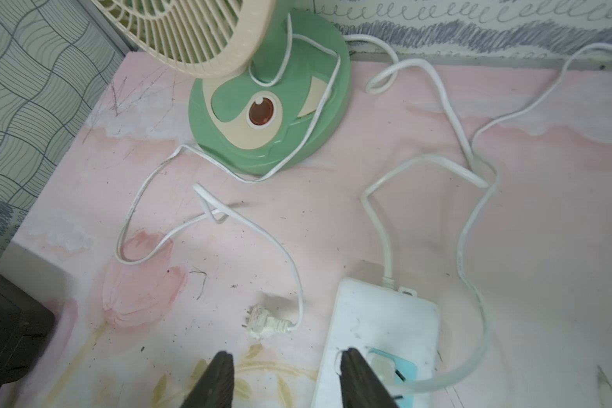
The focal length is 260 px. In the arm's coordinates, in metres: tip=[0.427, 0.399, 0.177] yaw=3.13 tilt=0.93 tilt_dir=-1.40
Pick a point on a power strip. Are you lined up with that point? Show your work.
Power strip: at (379, 320)
Spot straight below the gripper: (322, 357)
Gap right in the picture ≈ 0.046 m
Gap up in the picture ≈ 0.025 m
Picture right, in the arm's axes = (cos(yaw), sin(yaw)) = (cos(3.13), sin(3.13)) = (-1.000, 0.012)
Picture up, in the arm's axes = (-sin(yaw), cos(yaw)) = (-0.012, -1.000)
Move = gap right × picture right + gap up × picture up = 0.046 × (-1.000, 0.012) + 0.025 × (-0.012, -1.000) = (-0.046, -0.024) m
Goal = tip + move = (0.427, 0.399) + (-0.046, -0.024) = (0.381, 0.375) m
Length of the move = √((-0.046)² + (-0.024)²) = 0.052 m
Lined up (within 0.02 m)? 0.052 ≥ 0.02, so no
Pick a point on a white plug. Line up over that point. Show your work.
White plug: at (383, 365)
Spot straight below the gripper: (322, 357)
Gap right in the picture ≈ 0.045 m
Gap up in the picture ≈ -0.004 m
Picture right, in the arm's axes = (cos(yaw), sin(yaw)) = (cos(3.13), sin(3.13)) = (-1.000, 0.012)
Picture up, in the arm's axes = (-sin(yaw), cos(yaw)) = (-0.012, -1.000)
Move = gap right × picture right + gap up × picture up = 0.045 × (-1.000, 0.012) + (-0.004) × (-0.012, -1.000) = (-0.045, 0.005) m
Goal = tip + move = (0.427, 0.399) + (-0.045, 0.005) = (0.382, 0.404) m
Length of the move = √((-0.045)² + 0.005²) = 0.045 m
Lined up before moving (within 0.02 m)? 0.045 ≥ 0.02, so no
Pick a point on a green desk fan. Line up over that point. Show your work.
Green desk fan: at (269, 106)
Spot straight below the gripper: (322, 357)
Gap right in the picture ≈ -0.046 m
Gap up in the picture ≈ 0.237 m
Picture right, in the arm's axes = (cos(yaw), sin(yaw)) = (cos(3.13), sin(3.13)) = (-1.000, 0.012)
Picture up, in the arm's axes = (-sin(yaw), cos(yaw)) = (-0.012, -1.000)
Move = gap right × picture right + gap up × picture up = -0.046 × (-1.000, 0.012) + 0.237 × (-0.012, -1.000) = (0.043, -0.238) m
Goal = tip + move = (0.427, 0.399) + (0.043, -0.238) = (0.470, 0.161) m
Length of the move = √(0.043² + (-0.238)²) = 0.242 m
Lined up before moving (within 0.02 m)? 0.242 ≥ 0.02, so no
